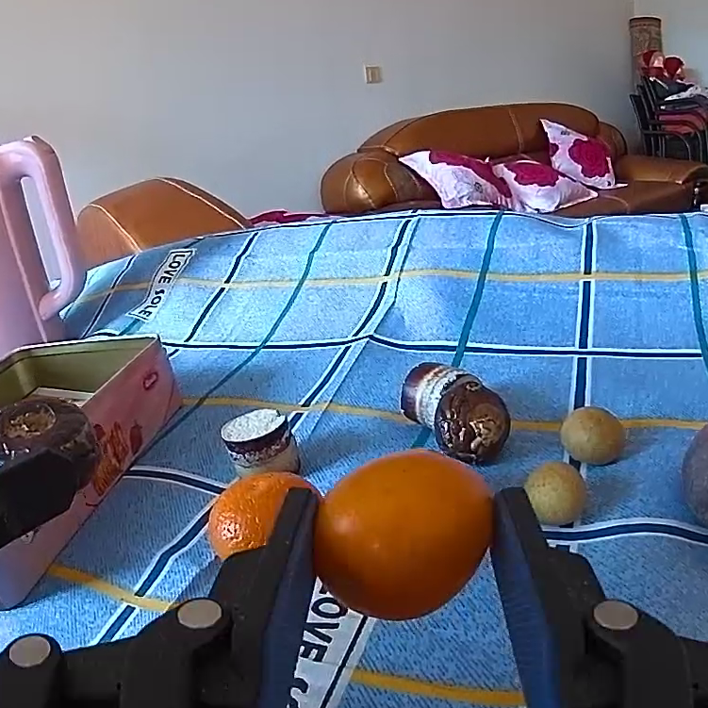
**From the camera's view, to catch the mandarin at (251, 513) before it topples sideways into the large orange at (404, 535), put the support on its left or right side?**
right

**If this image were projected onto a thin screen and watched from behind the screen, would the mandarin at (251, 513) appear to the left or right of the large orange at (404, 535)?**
right

